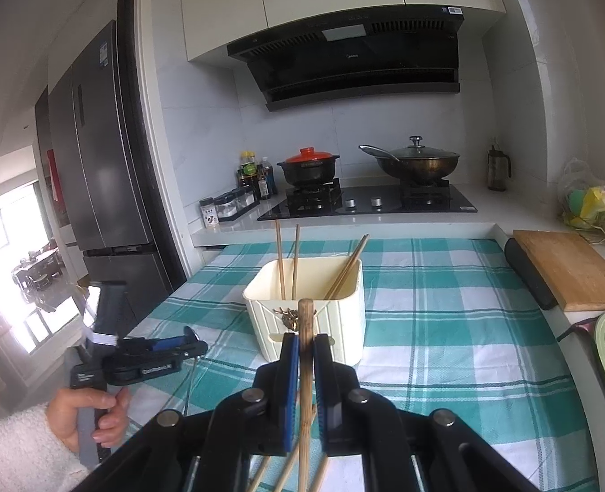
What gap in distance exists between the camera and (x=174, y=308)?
2.043 feet

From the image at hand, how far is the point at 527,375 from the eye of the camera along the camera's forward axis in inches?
10.30

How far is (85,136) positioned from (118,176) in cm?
35.8

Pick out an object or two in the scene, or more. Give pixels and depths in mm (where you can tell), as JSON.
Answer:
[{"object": "holder", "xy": [344, 316], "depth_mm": 339}, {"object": "wok", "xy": [416, 163], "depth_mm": 817}, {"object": "red-lidded pot", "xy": [308, 167], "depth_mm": 1005}, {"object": "cutting board", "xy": [573, 271]}]

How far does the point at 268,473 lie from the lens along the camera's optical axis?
0.231 m

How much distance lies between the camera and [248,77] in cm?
123.7

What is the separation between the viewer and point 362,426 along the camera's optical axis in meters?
0.065

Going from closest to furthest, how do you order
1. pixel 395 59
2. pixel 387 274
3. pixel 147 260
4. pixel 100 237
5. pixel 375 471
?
1. pixel 375 471
2. pixel 387 274
3. pixel 395 59
4. pixel 147 260
5. pixel 100 237

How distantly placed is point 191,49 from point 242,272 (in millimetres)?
974

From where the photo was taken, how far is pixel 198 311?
1.935 ft

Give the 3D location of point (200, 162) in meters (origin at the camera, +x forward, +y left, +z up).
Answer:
(1.048, 0.415, 0.347)

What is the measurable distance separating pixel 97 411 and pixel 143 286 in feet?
3.616

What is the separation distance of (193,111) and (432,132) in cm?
103.9

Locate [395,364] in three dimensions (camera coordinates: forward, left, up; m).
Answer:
(0.362, -0.136, -0.172)

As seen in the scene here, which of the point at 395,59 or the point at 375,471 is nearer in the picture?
the point at 375,471

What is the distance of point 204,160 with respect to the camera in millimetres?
1066

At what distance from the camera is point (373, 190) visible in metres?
1.141
